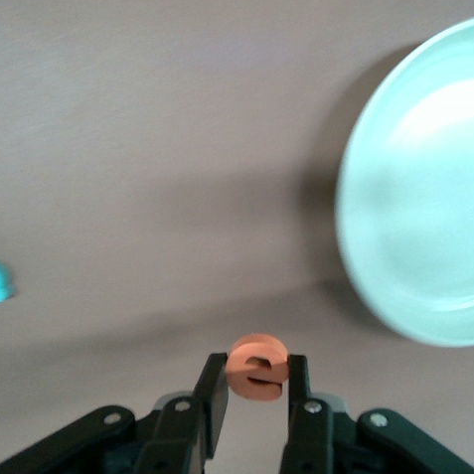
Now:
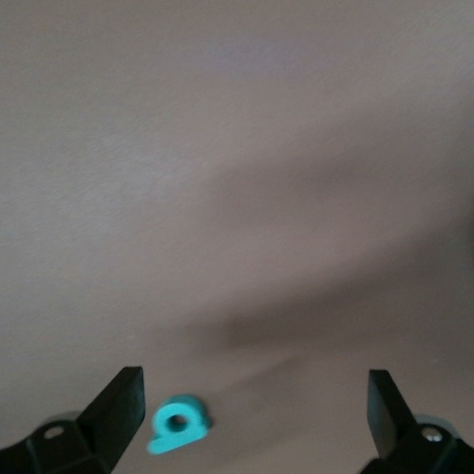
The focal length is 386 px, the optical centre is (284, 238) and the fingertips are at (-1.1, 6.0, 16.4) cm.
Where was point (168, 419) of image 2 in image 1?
out of view
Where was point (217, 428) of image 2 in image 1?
[17, 299]
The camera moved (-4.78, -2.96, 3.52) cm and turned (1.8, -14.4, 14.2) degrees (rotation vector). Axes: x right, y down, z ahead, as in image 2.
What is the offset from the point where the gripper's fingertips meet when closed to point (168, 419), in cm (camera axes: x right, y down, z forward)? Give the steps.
Match in image 1: out of view, so can't triangulate
Estimated depth ≈ 20.0 cm
Right of the camera ≈ -6.1 cm
Down from the camera ≈ 9.5 cm
From the fingertips = (right, down, depth) − fingertips = (-6.1, 9.5, 20.0) − (-1.1, 6.0, 16.4) = (-5.0, 3.5, 3.6) cm
If I closed now, would that point be between the fingertips? no
